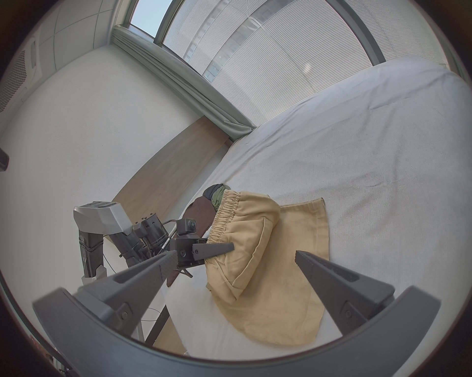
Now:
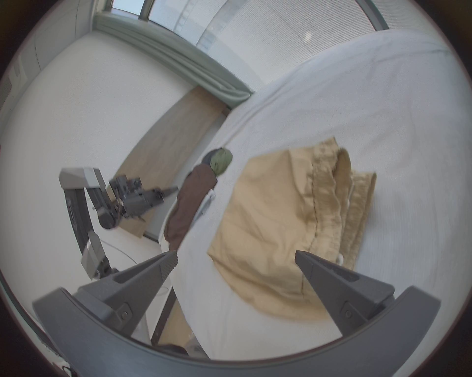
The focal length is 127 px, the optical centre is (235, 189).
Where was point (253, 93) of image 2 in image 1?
[255, 127]
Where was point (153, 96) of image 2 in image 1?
[161, 122]
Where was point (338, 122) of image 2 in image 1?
[326, 180]
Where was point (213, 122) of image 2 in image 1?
[216, 152]
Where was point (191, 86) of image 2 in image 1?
[197, 116]
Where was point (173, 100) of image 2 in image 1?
[180, 129]
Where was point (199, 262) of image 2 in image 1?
[197, 294]
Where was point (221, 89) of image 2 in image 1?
[225, 122]
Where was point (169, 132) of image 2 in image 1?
[173, 160]
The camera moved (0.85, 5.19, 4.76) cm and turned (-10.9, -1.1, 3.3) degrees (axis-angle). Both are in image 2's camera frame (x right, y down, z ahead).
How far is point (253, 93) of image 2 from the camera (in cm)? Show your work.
Match in image 1: (255, 127)
Lens distortion: too large to triangulate
Depth ≈ 103.9 cm
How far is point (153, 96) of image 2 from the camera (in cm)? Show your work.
Match in image 1: (161, 122)
Lens distortion: too large to triangulate
Depth ≈ 87.6 cm
